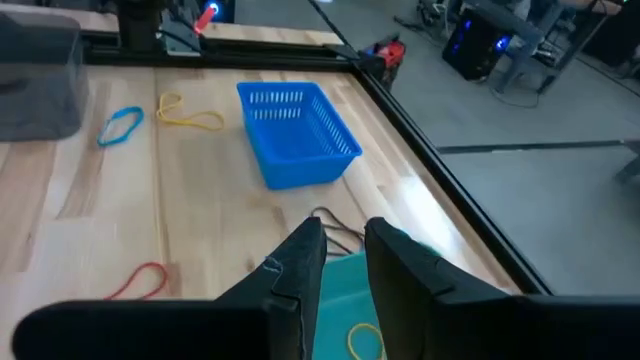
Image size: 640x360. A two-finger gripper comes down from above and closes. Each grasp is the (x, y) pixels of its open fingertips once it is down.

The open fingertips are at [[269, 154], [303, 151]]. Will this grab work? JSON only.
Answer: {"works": false, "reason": "misses"}

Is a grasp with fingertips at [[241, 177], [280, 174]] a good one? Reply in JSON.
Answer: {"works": false, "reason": "off_balance"}

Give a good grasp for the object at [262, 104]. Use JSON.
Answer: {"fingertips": [[234, 145], [269, 143]]}

